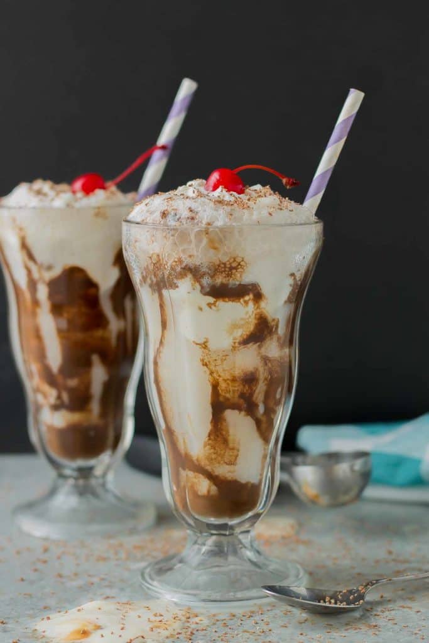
the glass pedestal foot seen at (218, 570) longest visible dimension ... 3.0 inches
the glass pedestal foot seen at (218, 570) depth (from camera) ... 26.7 inches
larger object (the red cherry seen at (99, 180) vs the tall footed soda glass seen at (219, 386)) ... The tall footed soda glass
